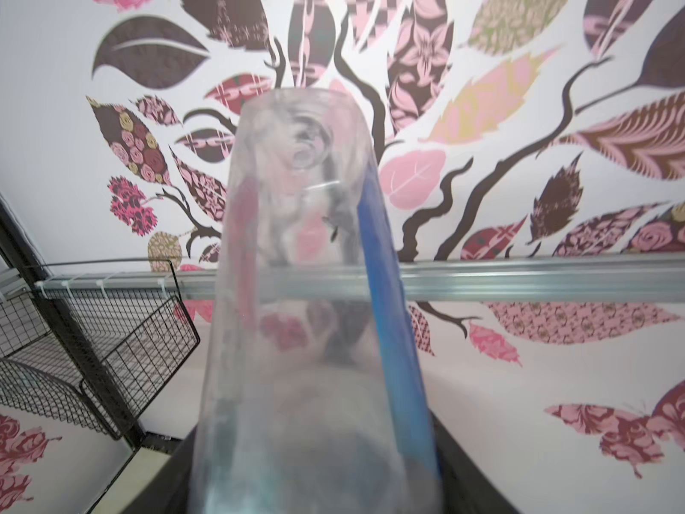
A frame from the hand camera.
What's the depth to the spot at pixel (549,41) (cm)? It's 23 centimeters away.
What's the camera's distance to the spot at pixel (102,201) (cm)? The camera is 40 centimeters from the spot at pixel (102,201).
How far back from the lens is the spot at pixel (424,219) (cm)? Approximately 31 centimeters.
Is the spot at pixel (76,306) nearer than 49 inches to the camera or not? yes
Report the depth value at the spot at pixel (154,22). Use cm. Somewhere near 27 centimeters.
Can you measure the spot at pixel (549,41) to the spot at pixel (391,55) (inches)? roughly 5 inches
